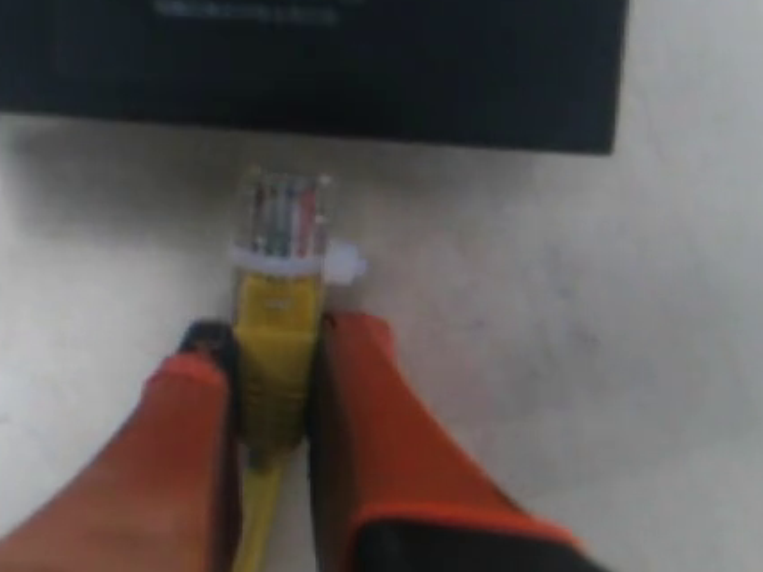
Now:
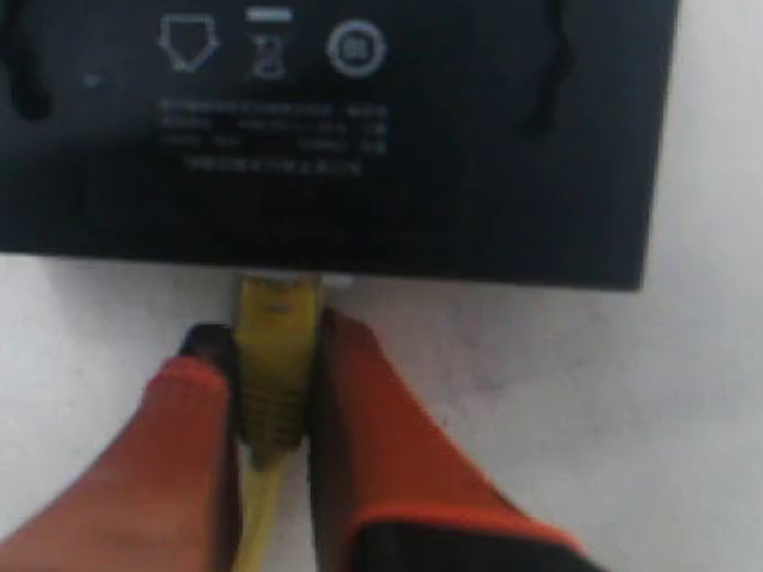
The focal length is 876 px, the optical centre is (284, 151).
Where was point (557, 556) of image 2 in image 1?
on the gripper
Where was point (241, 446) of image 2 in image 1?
moved
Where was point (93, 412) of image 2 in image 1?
[154, 324]
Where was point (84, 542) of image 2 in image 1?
on the gripper
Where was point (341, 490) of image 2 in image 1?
on the gripper
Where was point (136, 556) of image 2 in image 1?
on the gripper
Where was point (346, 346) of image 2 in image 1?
on the gripper
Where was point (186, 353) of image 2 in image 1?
on the gripper
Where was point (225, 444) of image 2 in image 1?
on the gripper
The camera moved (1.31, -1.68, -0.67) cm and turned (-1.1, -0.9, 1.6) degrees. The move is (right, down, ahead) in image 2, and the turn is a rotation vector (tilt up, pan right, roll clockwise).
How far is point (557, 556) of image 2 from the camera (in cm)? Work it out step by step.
In image 1: it moves with the camera, so can't triangulate
Estimated depth ≈ 6.8 cm
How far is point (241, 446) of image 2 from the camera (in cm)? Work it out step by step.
In image 1: it moved, so can't triangulate
Estimated depth ≈ 11.9 cm
